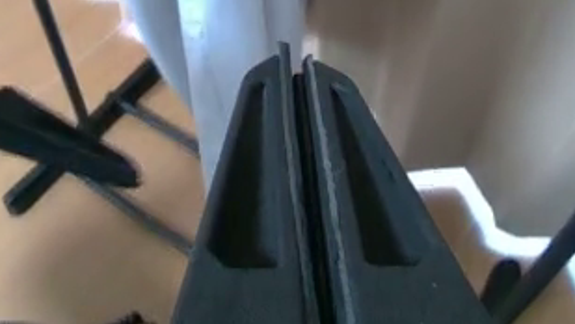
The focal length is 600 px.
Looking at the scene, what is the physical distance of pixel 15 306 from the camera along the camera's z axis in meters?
0.945

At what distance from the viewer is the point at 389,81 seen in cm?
95.8

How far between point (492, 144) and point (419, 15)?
0.802ft

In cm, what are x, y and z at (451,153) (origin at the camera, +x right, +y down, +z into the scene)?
(26.8, -1.5, 100.9)

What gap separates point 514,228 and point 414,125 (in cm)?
23.3

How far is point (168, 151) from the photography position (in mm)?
1075

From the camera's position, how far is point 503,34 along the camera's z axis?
0.760 metres

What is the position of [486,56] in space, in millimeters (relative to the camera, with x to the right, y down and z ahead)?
(263, -140, 802)

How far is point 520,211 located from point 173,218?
0.562 meters

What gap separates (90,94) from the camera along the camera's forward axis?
1.147 metres

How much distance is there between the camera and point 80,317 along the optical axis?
937mm

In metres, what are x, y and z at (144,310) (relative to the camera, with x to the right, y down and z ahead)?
(-0.222, 0.228, 0.942)

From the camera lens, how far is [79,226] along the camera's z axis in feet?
3.316

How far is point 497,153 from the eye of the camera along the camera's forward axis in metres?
0.944

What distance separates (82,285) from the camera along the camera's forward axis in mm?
961

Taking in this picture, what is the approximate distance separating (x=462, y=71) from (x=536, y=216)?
296 millimetres

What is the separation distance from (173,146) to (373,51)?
0.397 meters
